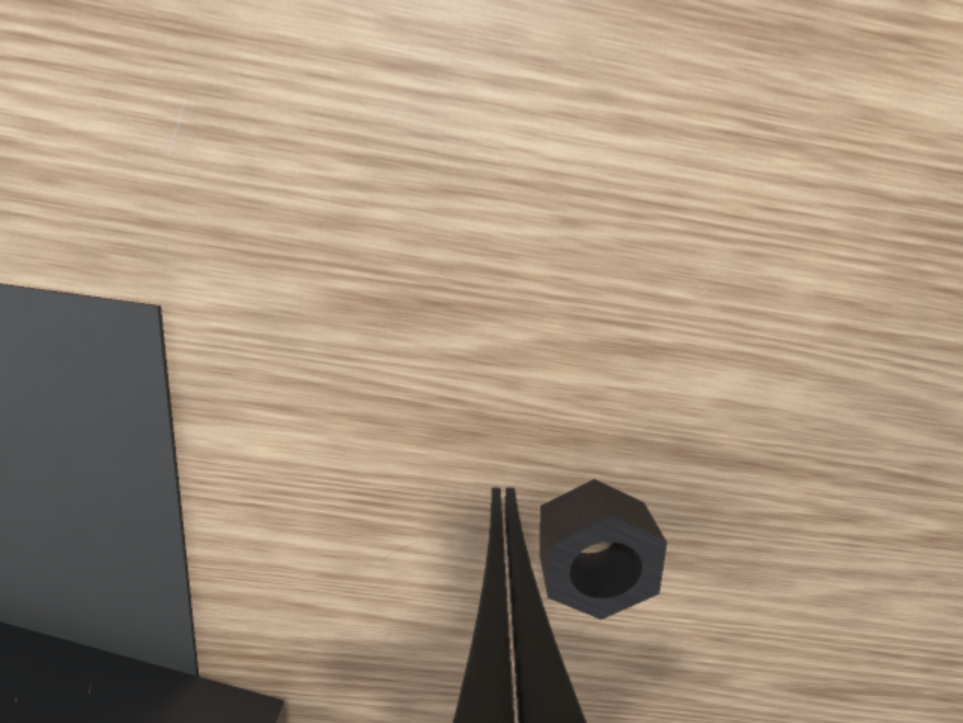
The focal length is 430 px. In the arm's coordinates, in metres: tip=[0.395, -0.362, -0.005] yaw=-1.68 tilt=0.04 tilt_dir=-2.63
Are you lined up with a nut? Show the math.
Nut: at (610, 567)
Spot straight below the gripper: (497, 449)
Gap right in the picture ≈ 0.041 m
Gap up in the picture ≈ -0.045 m
Picture right, in the arm's axes = (cos(yaw), sin(yaw)) = (cos(-1.68), sin(-1.68)) = (-0.109, -0.994)
Picture up, in the arm's axes = (-sin(yaw), cos(yaw)) = (0.994, -0.109)
Move = gap right · picture right + gap up · picture up = 0.041 · (-0.109, -0.994) + (-0.045) · (0.994, -0.109) = (-0.049, -0.036) m
Target = tip + move = (0.395, -0.362) + (-0.049, -0.036) = (0.346, -0.398) m
Distance to move = √((-0.049)² + (-0.036)²) = 0.061 m
Lined up (within 0.02 m)? 0.061 ≥ 0.02, so no
